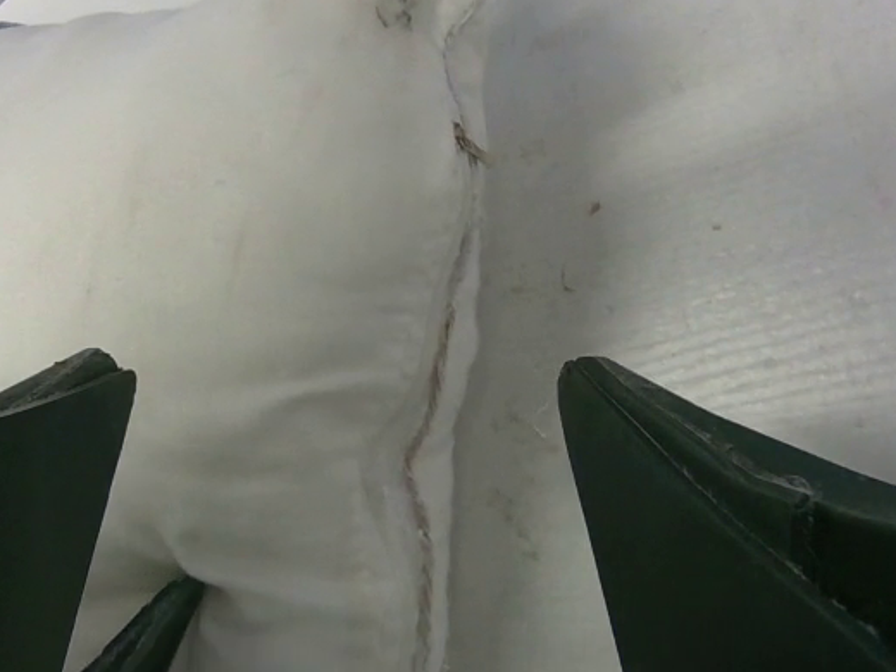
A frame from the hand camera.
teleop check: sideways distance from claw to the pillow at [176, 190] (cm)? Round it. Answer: 5 cm to the left.
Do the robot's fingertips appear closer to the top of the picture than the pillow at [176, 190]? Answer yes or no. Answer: No.
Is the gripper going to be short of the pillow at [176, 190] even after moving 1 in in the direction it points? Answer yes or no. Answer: Yes.
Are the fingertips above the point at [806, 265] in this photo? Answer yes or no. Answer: No.
